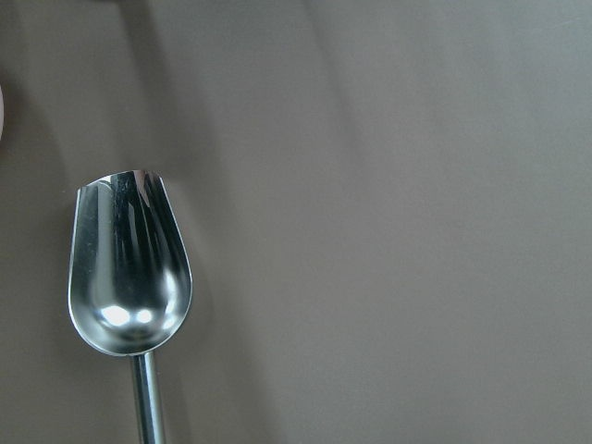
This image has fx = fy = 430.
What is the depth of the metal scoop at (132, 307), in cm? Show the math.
Actual size ≈ 9.4 cm
Edge pixels: (69, 307), (189, 307)
Apparent size = 189 - 69 = 120 px
Distance from the camera = focal length · actual size / apparent size = 430 · 9.4 / 120 = 33.7 cm
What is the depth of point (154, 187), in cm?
35.1
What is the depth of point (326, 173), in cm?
36.5
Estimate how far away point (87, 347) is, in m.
0.373
